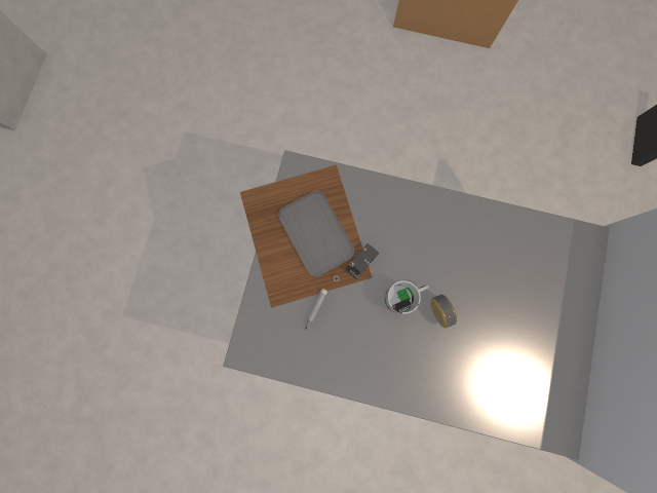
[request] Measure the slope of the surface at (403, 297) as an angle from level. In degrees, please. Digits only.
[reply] 1
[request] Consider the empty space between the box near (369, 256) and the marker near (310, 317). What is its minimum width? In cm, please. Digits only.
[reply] 8
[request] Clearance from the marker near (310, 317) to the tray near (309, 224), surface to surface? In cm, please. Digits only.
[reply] 4
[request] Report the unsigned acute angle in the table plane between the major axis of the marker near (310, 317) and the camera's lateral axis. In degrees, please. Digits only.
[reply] 64
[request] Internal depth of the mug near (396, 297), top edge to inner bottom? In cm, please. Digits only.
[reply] 8
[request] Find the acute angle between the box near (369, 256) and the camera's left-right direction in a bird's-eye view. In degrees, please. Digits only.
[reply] 49
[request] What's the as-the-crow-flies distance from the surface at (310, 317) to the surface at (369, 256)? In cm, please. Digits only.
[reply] 23
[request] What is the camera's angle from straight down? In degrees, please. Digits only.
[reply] 10
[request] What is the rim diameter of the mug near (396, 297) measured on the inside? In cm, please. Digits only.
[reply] 8
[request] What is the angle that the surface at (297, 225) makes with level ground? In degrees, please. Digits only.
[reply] 0
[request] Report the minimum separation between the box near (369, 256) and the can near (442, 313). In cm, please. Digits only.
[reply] 18
